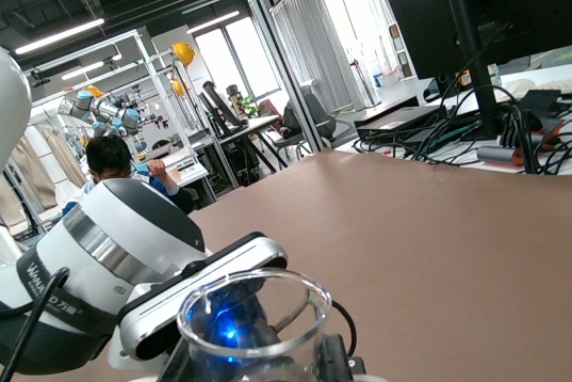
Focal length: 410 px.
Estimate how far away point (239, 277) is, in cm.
16.6
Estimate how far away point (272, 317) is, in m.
0.169
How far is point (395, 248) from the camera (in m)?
0.608
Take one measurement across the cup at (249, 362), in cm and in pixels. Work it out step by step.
Real size ~ 4.2 cm
Endpoints: (192, 362), (320, 362)
Size in the image = 320 - 192 = 128 px
